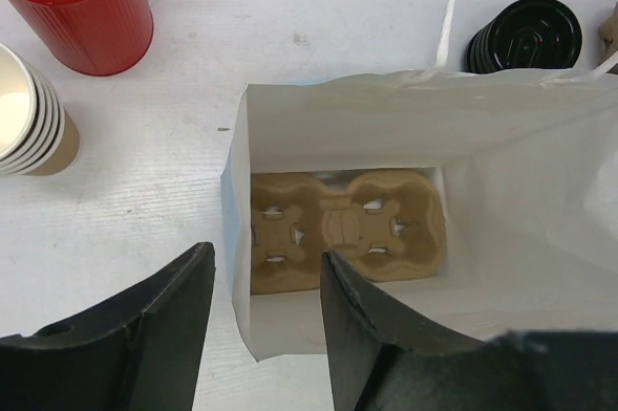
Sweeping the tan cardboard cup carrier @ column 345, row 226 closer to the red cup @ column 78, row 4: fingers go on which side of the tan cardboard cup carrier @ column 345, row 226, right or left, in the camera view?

right

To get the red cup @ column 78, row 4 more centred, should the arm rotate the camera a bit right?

no

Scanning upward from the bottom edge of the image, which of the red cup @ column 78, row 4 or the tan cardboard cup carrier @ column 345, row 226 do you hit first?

the tan cardboard cup carrier

